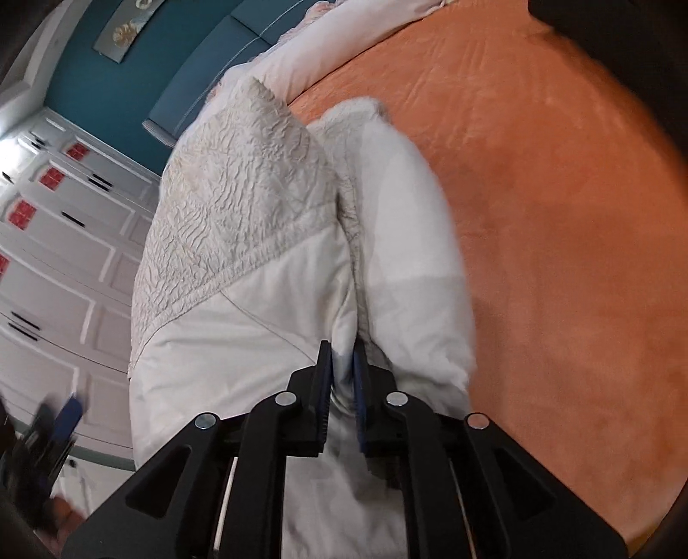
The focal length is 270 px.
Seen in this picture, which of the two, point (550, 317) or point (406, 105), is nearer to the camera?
point (550, 317)

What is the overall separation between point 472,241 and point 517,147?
9.2 centimetres

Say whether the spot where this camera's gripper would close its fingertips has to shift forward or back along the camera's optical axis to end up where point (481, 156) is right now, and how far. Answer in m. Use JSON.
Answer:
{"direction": "forward", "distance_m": 0.040}

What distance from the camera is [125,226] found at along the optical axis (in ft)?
4.309

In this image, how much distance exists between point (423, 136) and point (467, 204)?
0.109 m

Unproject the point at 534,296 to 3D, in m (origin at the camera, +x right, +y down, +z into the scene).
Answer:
(0.098, 0.009, 0.111)

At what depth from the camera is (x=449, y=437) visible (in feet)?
0.206

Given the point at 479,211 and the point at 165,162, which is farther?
the point at 165,162

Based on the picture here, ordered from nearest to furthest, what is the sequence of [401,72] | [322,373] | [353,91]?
[322,373] → [401,72] → [353,91]

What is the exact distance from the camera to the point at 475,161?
0.171m

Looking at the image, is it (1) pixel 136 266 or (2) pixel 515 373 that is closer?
(2) pixel 515 373

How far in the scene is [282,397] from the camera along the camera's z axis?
0.076m

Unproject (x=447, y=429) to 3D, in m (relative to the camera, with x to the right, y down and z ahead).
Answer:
(0.032, 0.046, 0.067)

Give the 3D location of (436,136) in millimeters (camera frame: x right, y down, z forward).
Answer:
(87, -135, 213)

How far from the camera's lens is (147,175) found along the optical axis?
1.609m

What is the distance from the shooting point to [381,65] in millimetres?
382

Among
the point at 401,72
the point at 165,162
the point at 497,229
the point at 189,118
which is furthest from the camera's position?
the point at 165,162

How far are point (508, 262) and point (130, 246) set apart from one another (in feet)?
6.289

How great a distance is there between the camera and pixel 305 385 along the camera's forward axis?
0.088 m

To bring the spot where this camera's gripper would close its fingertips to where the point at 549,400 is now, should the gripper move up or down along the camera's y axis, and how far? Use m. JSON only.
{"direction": "down", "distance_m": 0.020}

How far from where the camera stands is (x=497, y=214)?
0.144 metres

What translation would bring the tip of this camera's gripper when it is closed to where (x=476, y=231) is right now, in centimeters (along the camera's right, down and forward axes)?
(8.1, -6.6, 2.0)

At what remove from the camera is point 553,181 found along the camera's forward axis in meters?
0.122

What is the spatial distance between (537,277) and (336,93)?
516 mm

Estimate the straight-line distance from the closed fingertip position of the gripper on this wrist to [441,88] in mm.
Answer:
310

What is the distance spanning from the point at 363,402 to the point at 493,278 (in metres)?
0.102

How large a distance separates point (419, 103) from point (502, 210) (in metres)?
0.200
